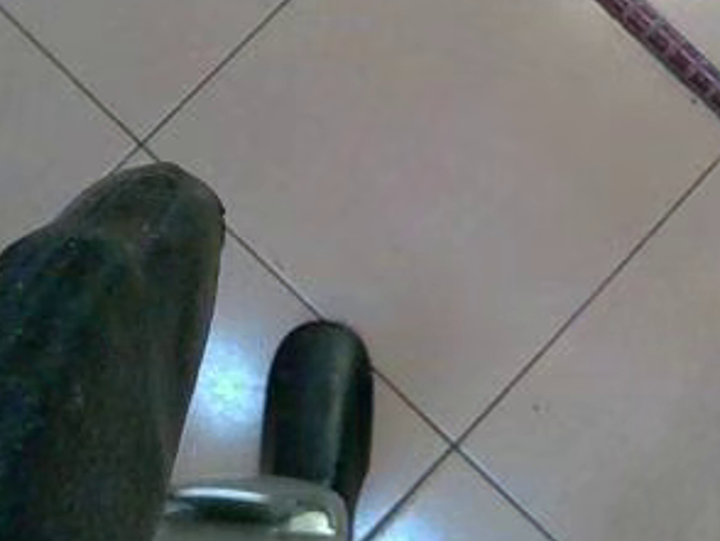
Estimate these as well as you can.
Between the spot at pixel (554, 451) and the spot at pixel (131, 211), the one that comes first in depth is the spot at pixel (131, 211).
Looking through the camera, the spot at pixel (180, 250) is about 9.2 centimeters away.
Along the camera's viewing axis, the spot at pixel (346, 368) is 64.6 centimeters out.
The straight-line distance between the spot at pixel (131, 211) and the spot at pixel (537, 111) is 58.4 centimeters.
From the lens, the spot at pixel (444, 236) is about 65.0 centimeters away.
